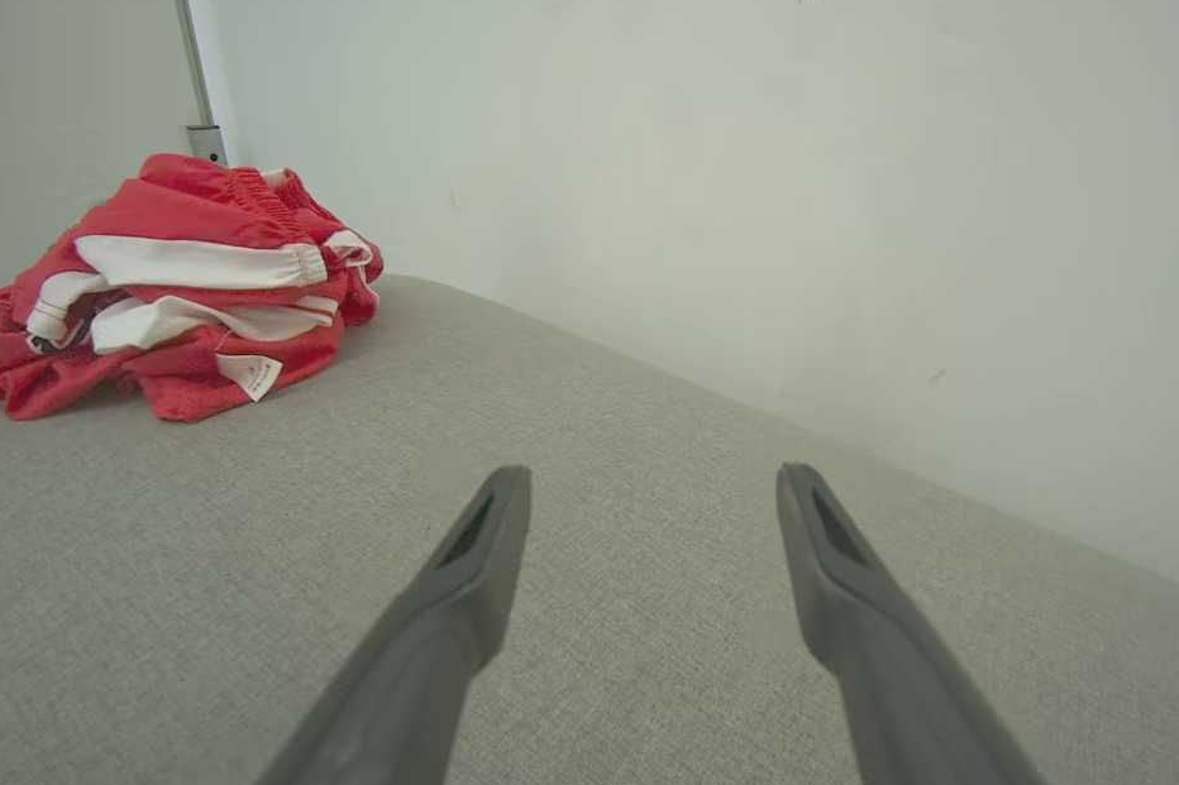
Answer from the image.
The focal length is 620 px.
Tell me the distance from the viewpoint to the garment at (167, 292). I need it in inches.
Its depth is about 12.0 inches.
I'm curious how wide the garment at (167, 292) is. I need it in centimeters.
12.9 centimeters or so.
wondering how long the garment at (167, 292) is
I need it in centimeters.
around 18.8 centimeters
